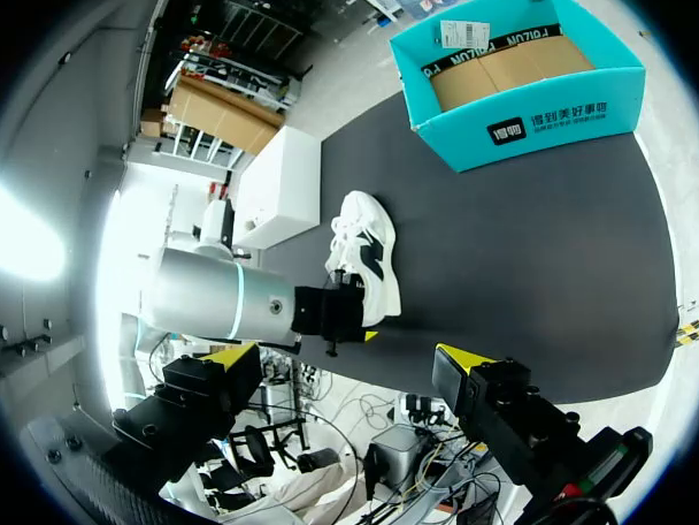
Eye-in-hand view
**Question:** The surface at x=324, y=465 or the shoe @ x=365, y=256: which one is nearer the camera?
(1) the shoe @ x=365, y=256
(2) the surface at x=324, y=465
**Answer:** (1)

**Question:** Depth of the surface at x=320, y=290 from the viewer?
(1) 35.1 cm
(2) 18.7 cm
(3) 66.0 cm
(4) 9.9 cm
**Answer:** (1)

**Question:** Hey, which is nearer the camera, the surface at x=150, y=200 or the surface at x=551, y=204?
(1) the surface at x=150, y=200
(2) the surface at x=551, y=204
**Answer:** (2)

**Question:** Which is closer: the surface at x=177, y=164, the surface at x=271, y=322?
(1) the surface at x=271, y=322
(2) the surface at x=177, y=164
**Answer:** (1)

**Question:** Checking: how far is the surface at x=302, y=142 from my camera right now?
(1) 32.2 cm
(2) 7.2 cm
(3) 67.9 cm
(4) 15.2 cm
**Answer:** (3)

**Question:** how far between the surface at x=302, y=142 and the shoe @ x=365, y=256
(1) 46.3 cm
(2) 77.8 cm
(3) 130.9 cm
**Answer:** (1)

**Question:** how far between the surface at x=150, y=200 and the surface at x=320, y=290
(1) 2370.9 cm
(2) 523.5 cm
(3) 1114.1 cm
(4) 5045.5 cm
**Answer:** (2)

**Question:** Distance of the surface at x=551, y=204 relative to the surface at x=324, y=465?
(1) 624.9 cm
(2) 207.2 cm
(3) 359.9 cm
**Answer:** (2)

